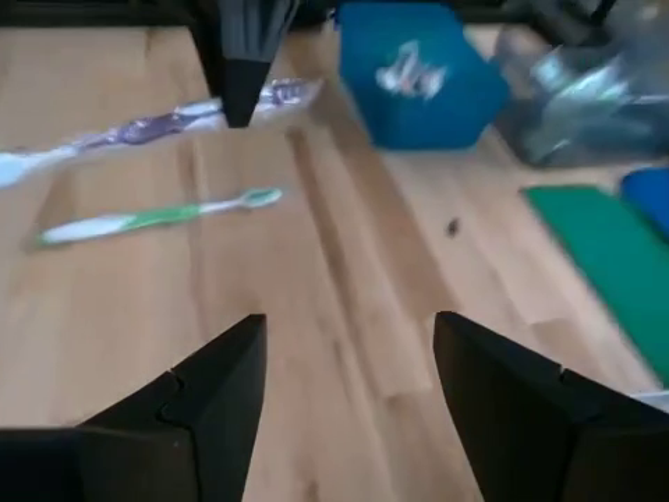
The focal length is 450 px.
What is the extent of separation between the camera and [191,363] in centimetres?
7.6

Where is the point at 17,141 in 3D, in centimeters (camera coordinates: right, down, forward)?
(-28.3, -9.7, 38.5)

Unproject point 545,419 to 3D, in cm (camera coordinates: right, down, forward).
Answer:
(3.0, 2.4, 6.5)

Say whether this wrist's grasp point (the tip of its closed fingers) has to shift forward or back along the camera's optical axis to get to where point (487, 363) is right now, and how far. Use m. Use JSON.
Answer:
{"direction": "back", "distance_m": 0.029}

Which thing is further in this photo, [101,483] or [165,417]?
[165,417]

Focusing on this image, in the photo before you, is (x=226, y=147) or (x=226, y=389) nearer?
(x=226, y=389)

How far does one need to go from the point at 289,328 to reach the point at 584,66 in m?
0.460

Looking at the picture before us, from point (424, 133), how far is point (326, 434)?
28.9 centimetres

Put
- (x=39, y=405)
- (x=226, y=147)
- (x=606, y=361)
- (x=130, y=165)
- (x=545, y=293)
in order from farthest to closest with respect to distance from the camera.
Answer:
(x=226, y=147)
(x=130, y=165)
(x=545, y=293)
(x=606, y=361)
(x=39, y=405)

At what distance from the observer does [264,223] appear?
36.1 centimetres

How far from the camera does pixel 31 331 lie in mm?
276

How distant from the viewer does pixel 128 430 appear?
55mm

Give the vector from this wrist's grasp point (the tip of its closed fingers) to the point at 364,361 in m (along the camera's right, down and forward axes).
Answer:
(0.013, 0.054, 0.185)

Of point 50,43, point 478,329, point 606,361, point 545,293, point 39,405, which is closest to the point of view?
point 478,329

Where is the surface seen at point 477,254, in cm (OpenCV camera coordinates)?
(11.5, 0.3, 37.0)

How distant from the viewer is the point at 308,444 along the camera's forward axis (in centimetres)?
25.6

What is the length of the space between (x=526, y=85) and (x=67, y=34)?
51.0 cm

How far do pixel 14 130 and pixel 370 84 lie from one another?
0.330 metres

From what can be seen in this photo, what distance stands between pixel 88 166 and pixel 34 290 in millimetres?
129

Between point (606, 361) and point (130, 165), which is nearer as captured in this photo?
point (606, 361)

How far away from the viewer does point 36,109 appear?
0.416 m

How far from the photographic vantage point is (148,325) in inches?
11.42

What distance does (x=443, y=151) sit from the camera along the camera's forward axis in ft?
1.493

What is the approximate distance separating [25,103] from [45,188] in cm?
13.1

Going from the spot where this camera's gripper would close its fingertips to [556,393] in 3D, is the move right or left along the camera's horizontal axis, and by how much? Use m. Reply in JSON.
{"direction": "right", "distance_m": 0.026}

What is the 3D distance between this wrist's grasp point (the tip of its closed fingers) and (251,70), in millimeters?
170

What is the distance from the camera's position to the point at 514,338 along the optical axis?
323 millimetres
